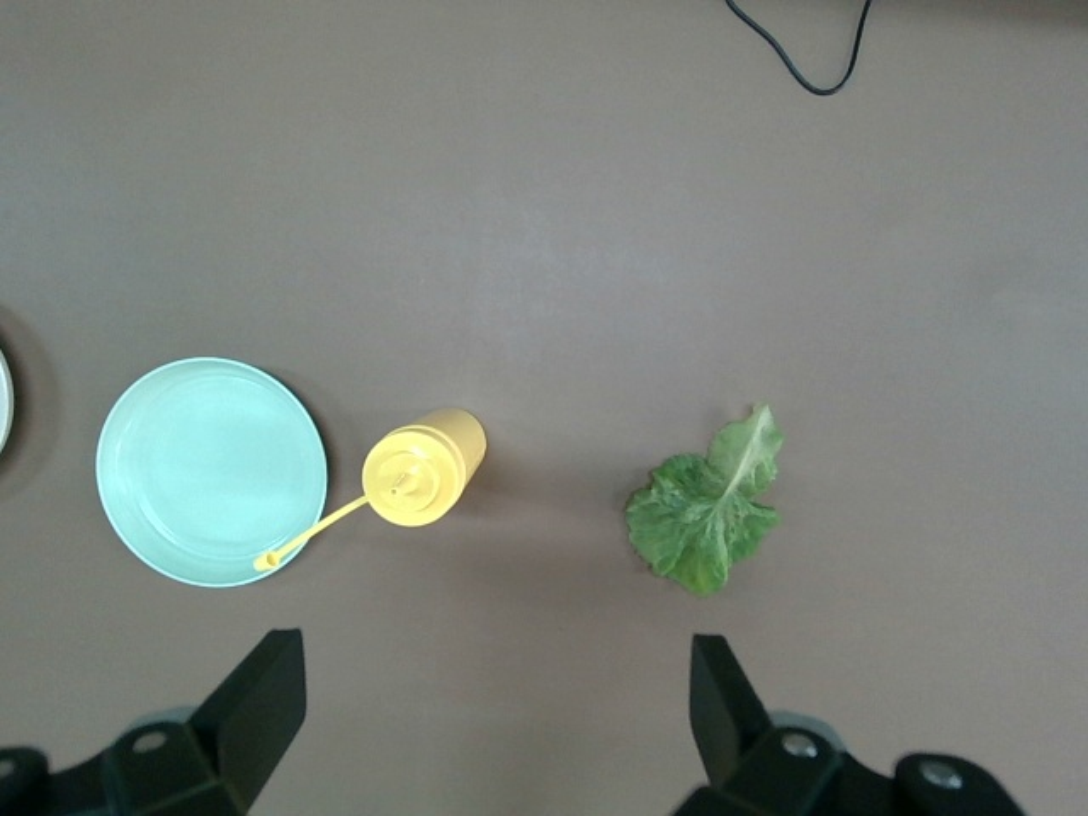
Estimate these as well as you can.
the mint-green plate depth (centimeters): 57.6
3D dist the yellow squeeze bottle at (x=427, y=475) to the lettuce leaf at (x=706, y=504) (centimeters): 26.5
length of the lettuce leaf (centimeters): 16.4
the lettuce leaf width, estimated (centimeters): 10.6
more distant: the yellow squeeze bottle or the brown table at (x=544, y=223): brown table
